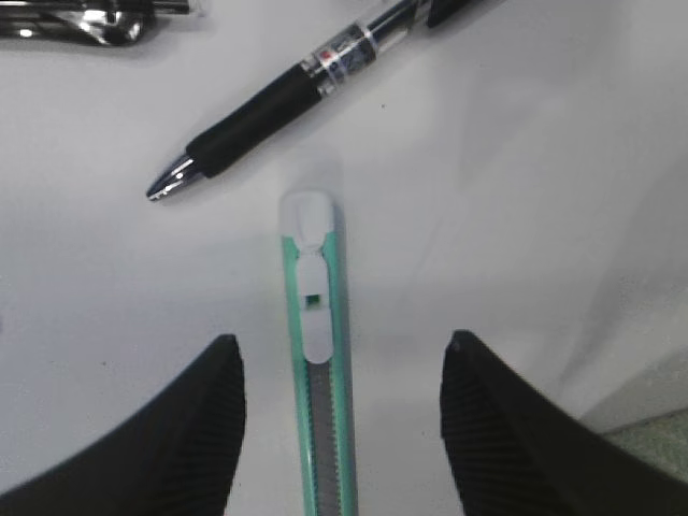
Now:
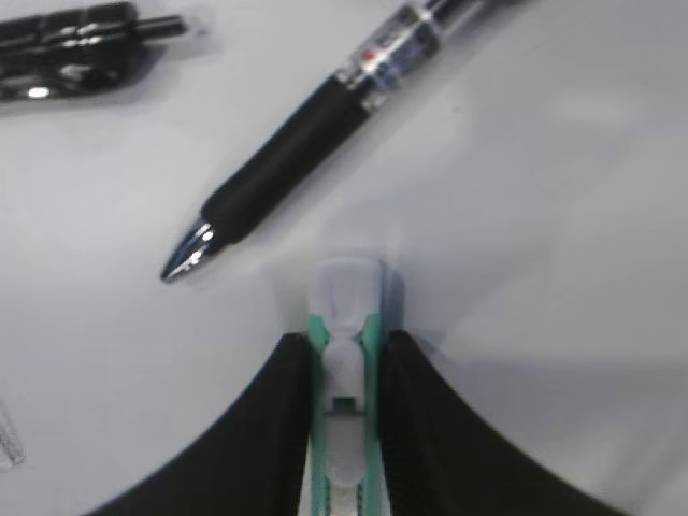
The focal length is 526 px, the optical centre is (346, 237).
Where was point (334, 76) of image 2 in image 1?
[300, 65]
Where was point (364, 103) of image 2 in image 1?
[319, 89]
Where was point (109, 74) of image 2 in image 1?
[127, 34]
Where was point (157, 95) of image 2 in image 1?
[159, 55]
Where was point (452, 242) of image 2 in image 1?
[367, 200]
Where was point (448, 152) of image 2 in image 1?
[373, 133]
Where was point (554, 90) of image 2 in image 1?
[449, 101]
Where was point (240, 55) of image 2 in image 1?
[228, 36]
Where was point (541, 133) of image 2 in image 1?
[437, 130]
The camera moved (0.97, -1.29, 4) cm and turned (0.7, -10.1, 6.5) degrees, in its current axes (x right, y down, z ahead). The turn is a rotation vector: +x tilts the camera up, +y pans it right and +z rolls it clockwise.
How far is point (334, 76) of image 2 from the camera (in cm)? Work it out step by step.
Match in image 1: (300, 65)
Lens distortion: small
Corrected for the turn = (300, 65) rotated by (-0.7, 10.1, -6.5) degrees = (374, 74)
Disparity in x = 374 − 334 = 40 px
Pixels from centre = 374 − 346 = 28 px
Depth = (focal length × move right − pixels from centre × move ahead) ÷ disparity = (526 × 0.97 − 28 × 4) ÷ 40 = (510.22 − 112) ÷ 40 = 398.22 ÷ 40 = 10.0 cm
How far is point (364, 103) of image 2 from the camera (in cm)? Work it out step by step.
Match in image 1: (319, 89)
Lens distortion: small
Corrected for the turn = (319, 89) rotated by (-0.7, 10.1, -6.5) degrees = (396, 94)
Disparity in x = 396 − 364 = 32 px
Pixels from centre = 396 − 346 = 50 px
Depth = (focal length × move right − pixels from centre × move ahead) ÷ disparity = (526 × 0.97 − 50 × 4) ÷ 32 = (510.22 − 200) ÷ 32 = 310.22 ÷ 32 = 9.7 cm
